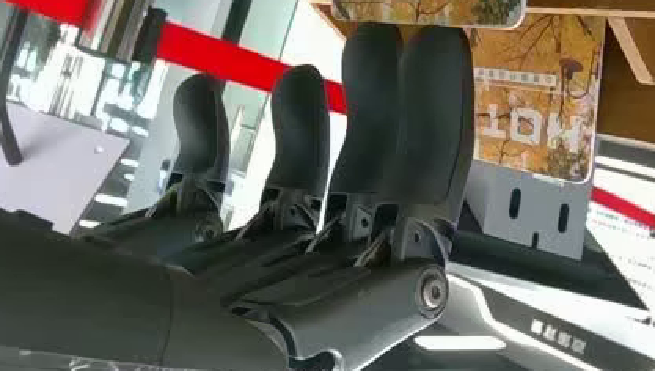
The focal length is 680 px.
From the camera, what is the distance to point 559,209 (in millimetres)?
1176

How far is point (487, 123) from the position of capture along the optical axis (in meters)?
0.16

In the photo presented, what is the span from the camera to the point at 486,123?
161 millimetres

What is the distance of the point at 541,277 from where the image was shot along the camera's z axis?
111.1 centimetres
